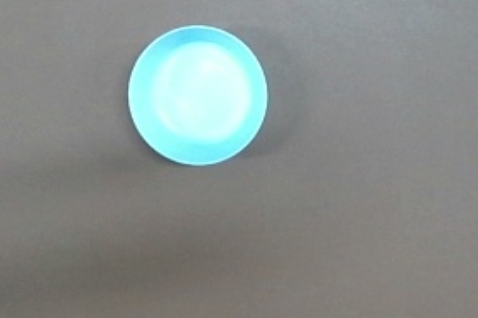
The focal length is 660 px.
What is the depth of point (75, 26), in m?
0.602
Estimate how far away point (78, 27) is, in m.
0.602
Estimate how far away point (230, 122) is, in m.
0.607
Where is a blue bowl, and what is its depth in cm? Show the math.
Position in the image: (198, 85)
Edge pixels: (197, 26), (197, 164)
Size in the image = 164 - 26 = 138 px
Real size: about 12.4 cm
Distance from the camera = focal length * real size / size in the image = 660 * 12.4 / 138 = 59.3 cm
